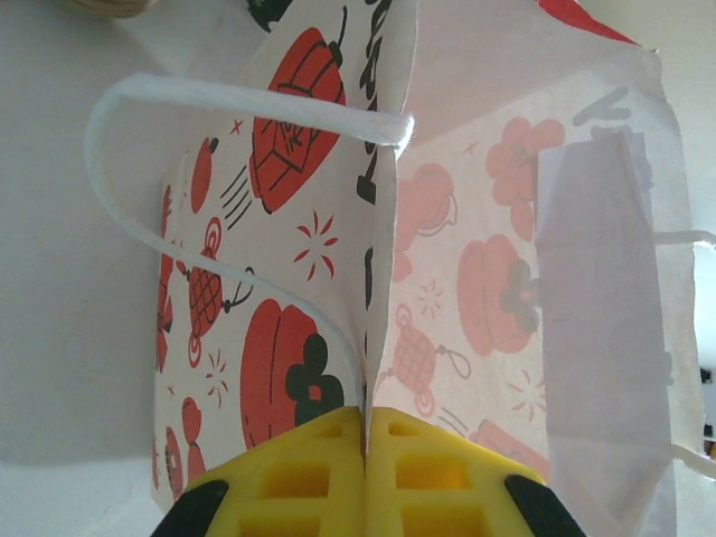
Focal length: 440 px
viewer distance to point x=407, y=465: 7 cm
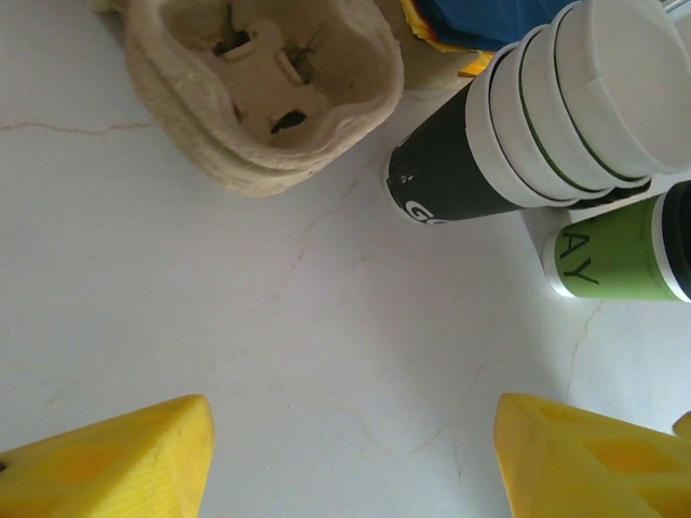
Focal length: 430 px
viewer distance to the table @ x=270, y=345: 24 cm
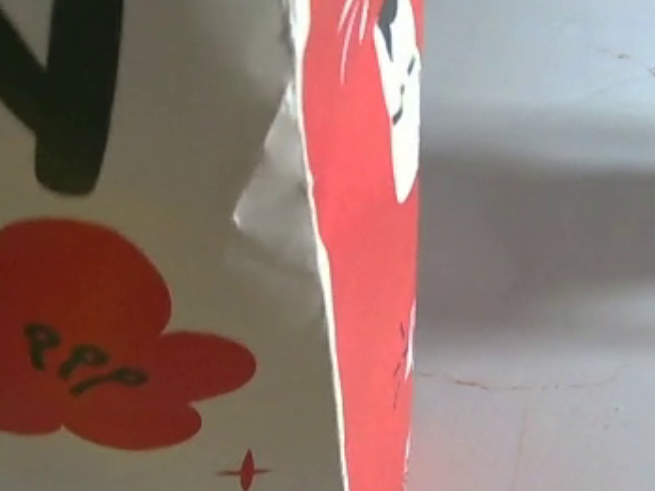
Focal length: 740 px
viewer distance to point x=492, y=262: 36 cm
